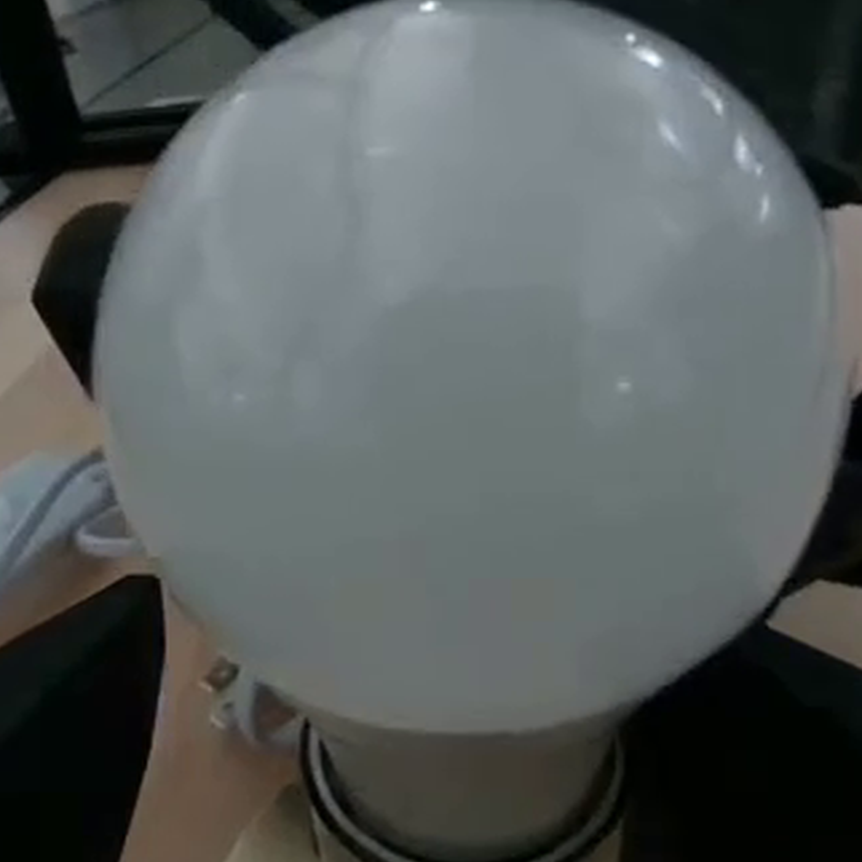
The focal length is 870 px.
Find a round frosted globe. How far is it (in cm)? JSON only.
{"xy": [472, 368], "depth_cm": 5.4}
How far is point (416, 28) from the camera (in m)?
0.060
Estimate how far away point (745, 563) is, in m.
0.058
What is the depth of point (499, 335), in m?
0.054
